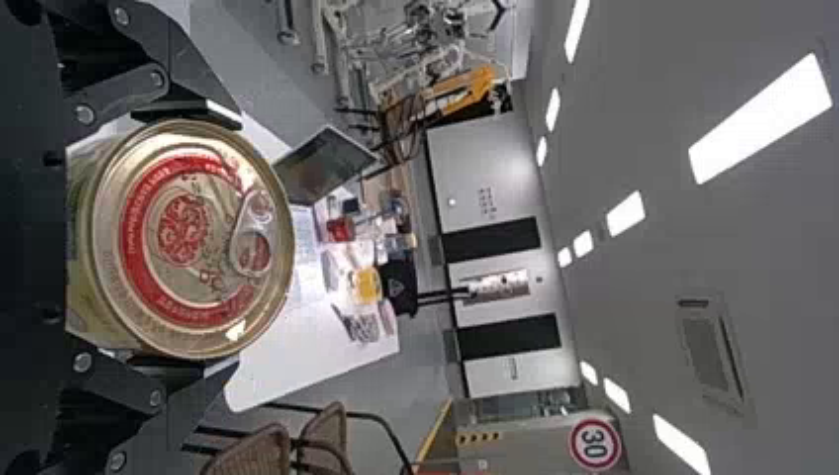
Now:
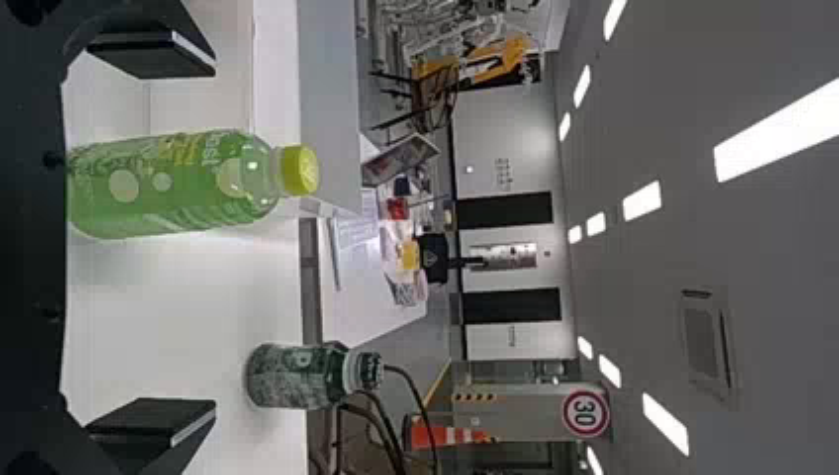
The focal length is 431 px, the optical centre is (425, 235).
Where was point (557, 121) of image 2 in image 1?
[533, 147]
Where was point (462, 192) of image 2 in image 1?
[446, 226]
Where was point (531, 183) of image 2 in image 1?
[515, 210]
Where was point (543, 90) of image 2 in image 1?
[515, 116]
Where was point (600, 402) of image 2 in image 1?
[609, 430]
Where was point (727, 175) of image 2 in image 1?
[706, 175]
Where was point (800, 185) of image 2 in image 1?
[782, 175]
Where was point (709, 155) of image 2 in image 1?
[685, 157]
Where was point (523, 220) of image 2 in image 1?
[511, 248]
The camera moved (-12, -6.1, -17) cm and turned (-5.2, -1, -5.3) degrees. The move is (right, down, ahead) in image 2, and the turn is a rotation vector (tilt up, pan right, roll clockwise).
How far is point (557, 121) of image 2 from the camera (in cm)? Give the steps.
Same point in image 1: (533, 147)
Lens distortion: small
Corrected for the turn = (533, 147) rotated by (5.2, 1, 5.3) degrees = (553, 116)
Disparity in y = 116 - 121 = -5 px, too small to triangulate
Estimated depth ≈ 749.3 cm
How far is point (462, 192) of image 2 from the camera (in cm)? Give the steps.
Same point in image 1: (446, 226)
Lens distortion: small
Corrected for the turn = (446, 226) rotated by (5.2, 1, 5.3) degrees = (456, 189)
Disparity in x = 456 - 462 = -6 px, too small to triangulate
Estimated depth ≈ 784.2 cm
